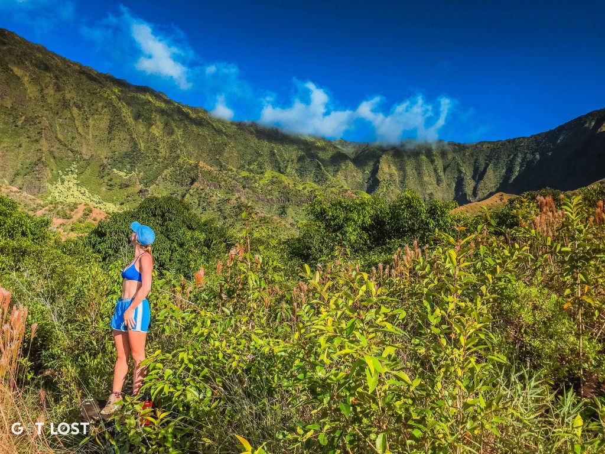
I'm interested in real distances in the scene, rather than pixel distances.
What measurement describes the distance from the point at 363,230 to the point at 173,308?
43.6 feet

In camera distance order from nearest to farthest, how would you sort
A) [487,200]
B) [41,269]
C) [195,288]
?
1. [195,288]
2. [41,269]
3. [487,200]

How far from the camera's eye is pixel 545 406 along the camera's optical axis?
2.35 m

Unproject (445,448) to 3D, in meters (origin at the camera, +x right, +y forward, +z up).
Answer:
(0.60, 1.36, -0.93)

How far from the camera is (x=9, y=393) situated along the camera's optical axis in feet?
8.27

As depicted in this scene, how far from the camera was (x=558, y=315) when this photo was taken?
2793 millimetres

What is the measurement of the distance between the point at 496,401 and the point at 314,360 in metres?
0.84

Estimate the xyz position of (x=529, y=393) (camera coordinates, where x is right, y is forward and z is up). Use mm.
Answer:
(1503, 2164, -1103)

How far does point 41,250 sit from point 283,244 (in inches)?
327

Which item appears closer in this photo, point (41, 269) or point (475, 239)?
point (475, 239)

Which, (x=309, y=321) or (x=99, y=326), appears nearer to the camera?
(x=309, y=321)

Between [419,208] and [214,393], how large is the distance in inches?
558

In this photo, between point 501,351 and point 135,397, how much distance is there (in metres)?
2.73

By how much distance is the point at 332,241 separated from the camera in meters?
13.4

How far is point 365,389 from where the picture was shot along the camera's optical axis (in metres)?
1.47

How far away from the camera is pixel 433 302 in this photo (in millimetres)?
1949

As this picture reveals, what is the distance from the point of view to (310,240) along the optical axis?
44.2 feet

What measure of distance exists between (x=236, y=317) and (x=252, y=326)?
403mm

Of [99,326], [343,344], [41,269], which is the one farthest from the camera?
[41,269]

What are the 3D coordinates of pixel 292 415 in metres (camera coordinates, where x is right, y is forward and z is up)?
(-0.07, 2.21, -1.28)

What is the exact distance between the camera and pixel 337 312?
1.62 metres

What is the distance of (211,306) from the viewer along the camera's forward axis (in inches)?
119
